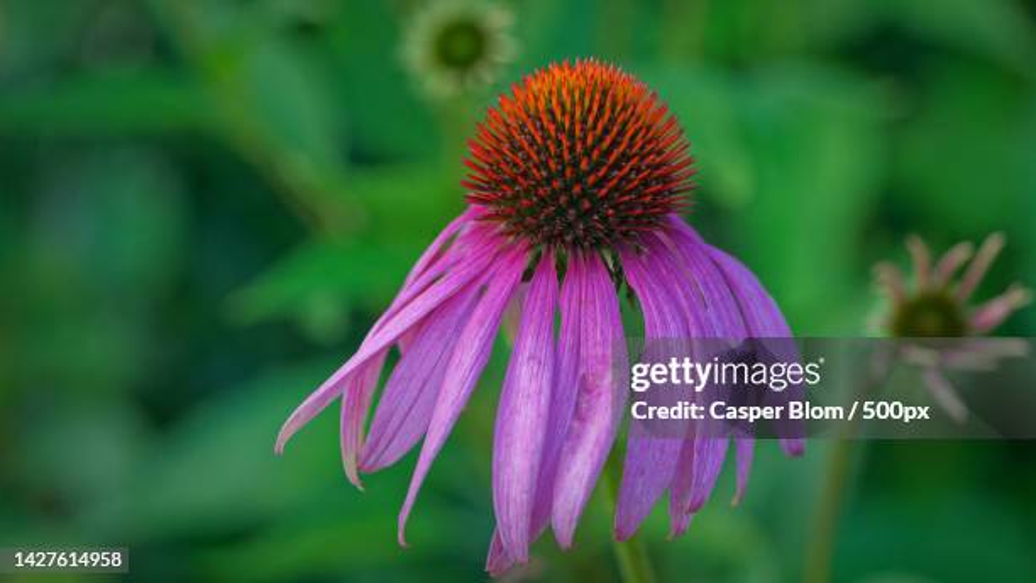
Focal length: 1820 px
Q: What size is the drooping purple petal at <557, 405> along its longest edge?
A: 0.043 m
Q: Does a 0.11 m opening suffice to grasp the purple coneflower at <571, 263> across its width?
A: yes
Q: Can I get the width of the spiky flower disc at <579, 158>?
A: 0.035 m
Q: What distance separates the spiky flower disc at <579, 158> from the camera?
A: 0.280 m
